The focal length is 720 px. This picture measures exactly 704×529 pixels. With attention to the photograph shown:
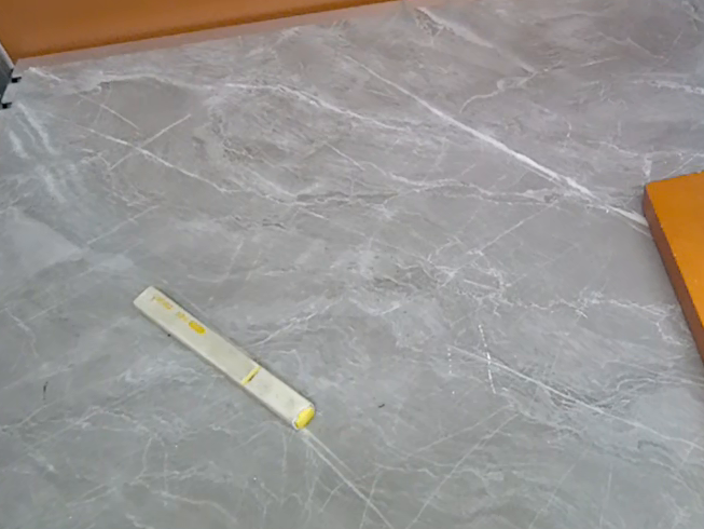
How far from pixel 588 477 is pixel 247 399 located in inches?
7.09

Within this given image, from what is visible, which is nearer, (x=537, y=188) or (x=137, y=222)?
(x=537, y=188)

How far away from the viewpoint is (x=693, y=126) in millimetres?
439

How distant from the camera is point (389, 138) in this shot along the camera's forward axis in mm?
497

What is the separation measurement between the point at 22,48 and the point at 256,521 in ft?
1.56

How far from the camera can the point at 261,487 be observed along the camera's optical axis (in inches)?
14.49

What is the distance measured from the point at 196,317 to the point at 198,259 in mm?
41

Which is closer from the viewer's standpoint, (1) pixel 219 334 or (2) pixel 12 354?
(1) pixel 219 334

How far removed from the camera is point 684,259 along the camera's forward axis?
1.164 ft

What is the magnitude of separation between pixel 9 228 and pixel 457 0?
1.127 feet

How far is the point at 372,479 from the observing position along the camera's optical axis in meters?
0.35

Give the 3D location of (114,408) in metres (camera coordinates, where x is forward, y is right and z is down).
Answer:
(0.418, -0.117, 0.071)

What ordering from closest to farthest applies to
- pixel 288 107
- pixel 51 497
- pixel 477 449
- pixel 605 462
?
pixel 605 462, pixel 477 449, pixel 51 497, pixel 288 107

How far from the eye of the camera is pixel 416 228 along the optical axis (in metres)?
0.44

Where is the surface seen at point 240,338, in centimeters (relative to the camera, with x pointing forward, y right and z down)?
(42.7, -5.6, 3.9)

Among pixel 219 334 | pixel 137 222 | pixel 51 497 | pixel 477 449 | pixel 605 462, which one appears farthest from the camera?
pixel 137 222

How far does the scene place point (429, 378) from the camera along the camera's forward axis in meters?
0.38

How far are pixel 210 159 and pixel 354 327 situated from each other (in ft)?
0.57

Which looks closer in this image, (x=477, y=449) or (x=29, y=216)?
(x=477, y=449)

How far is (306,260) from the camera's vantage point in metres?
0.45

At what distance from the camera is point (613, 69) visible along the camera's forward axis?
1.603ft

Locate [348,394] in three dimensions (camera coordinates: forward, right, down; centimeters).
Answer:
(38.6, 0.1, 6.3)

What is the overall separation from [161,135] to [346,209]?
15.8 centimetres
